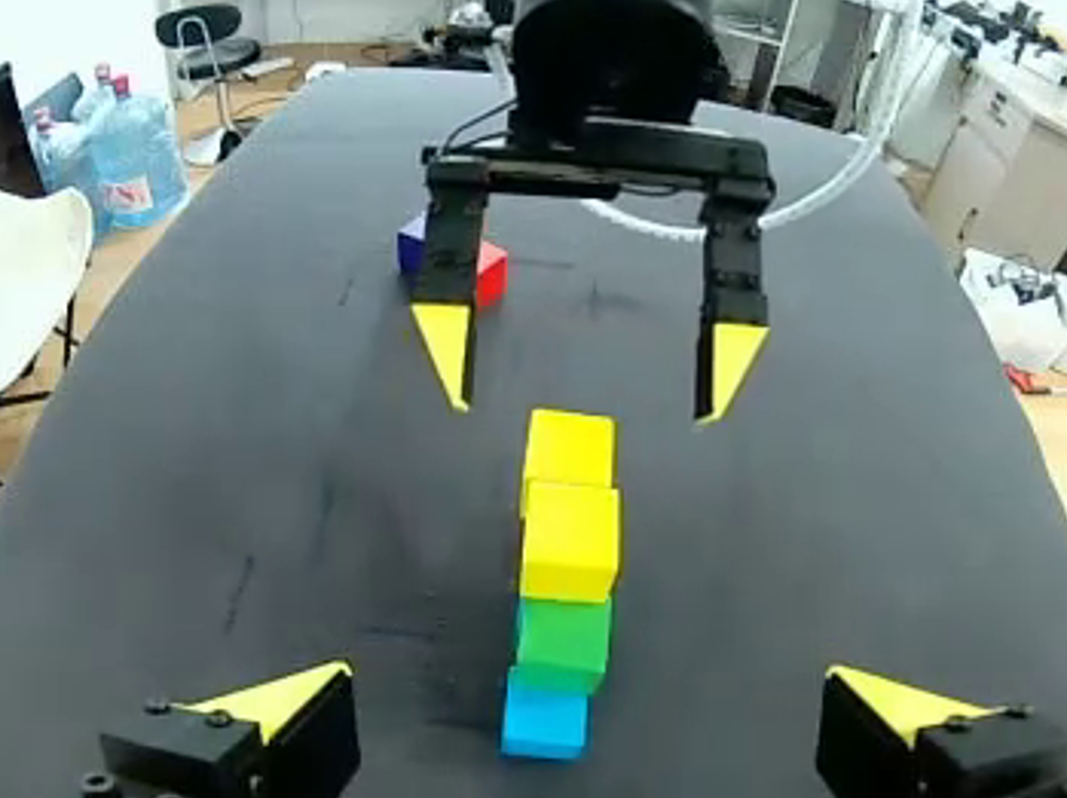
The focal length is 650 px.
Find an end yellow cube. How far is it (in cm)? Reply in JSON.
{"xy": [573, 444], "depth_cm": 23.1}
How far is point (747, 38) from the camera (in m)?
2.186
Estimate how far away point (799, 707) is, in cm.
26.7
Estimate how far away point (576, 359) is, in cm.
38.3
